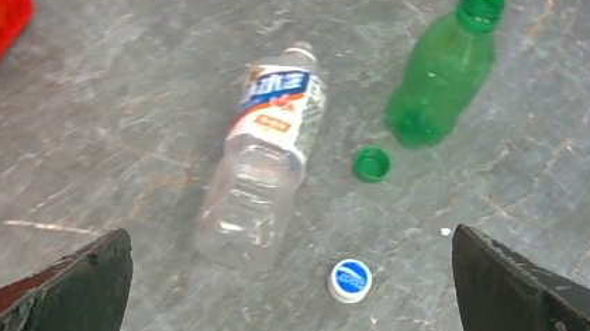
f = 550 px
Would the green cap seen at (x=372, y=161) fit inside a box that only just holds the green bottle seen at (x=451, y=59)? Yes
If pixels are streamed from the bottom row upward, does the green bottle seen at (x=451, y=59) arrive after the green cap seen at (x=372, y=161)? Yes
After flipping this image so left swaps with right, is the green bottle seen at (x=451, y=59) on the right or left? Left
